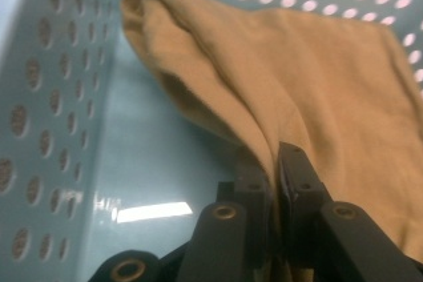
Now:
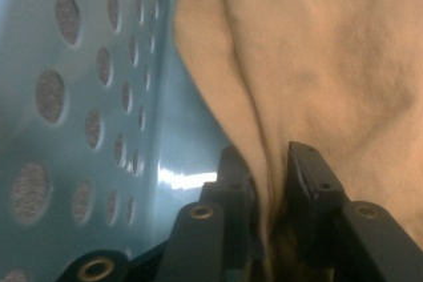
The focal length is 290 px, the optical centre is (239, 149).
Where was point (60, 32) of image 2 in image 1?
[26, 82]
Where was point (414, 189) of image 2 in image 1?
hidden
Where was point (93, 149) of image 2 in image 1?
[44, 157]
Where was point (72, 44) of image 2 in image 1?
[33, 88]
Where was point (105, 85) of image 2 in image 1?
[55, 114]
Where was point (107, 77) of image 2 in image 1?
[56, 109]
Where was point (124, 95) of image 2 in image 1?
[70, 121]
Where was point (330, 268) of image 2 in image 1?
on the gripper
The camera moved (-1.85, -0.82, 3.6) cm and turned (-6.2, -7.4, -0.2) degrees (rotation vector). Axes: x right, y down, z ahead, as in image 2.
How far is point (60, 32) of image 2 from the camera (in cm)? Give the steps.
Match in image 1: (26, 82)
Lens distortion: small
Without the rotation = (26, 82) rotated by (6.2, 7.4, 0.2) degrees = (74, 54)
Shift in y = 54 - 32 = 22 px
Pixels from centre = 54 - 149 = -95 px
Depth = (focal length × move down - pixels from centre × move ahead) / shift = (290 × (-0.82) - (-95) × 3.6) / 22 = (-237.8 - (-342)) / 22 = 104.2 / 22 = 4.7 cm
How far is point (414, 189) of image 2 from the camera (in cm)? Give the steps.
Match in image 1: hidden, so can't triangulate
Estimated depth ≈ 9.4 cm
